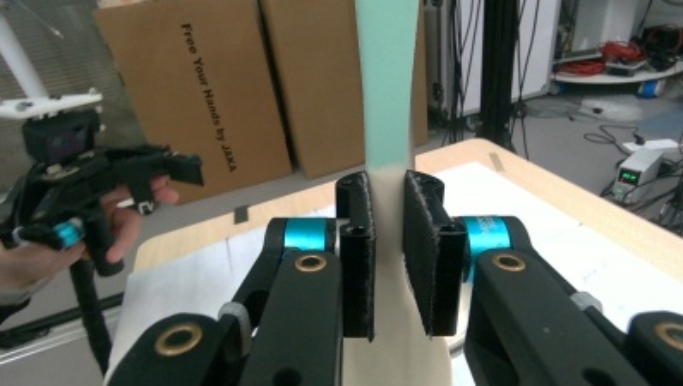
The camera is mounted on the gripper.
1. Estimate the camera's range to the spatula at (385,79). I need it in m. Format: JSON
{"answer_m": 0.088}
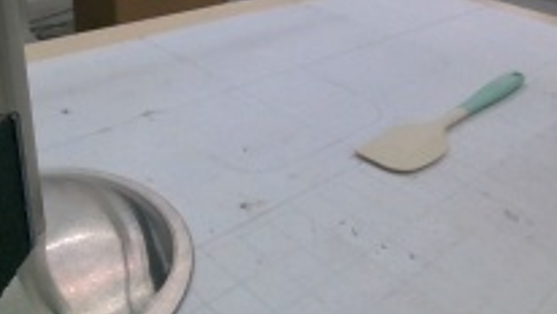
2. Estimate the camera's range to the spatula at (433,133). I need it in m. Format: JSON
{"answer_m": 0.410}
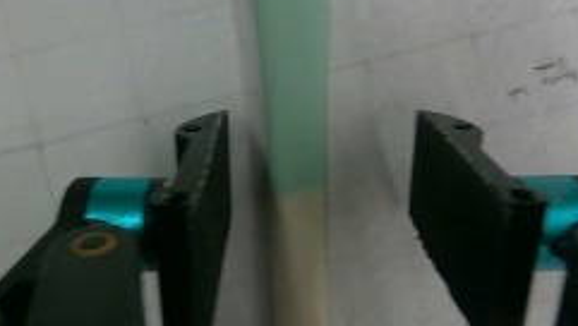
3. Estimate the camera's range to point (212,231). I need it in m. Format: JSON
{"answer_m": 0.080}
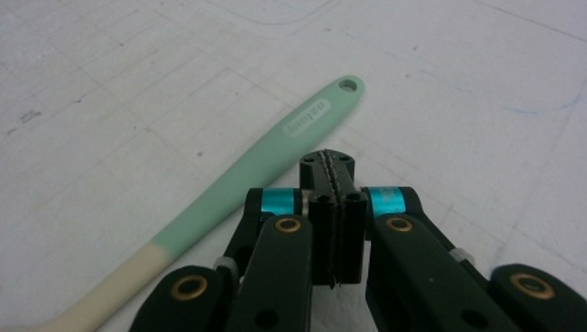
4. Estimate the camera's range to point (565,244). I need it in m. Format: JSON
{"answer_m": 0.101}
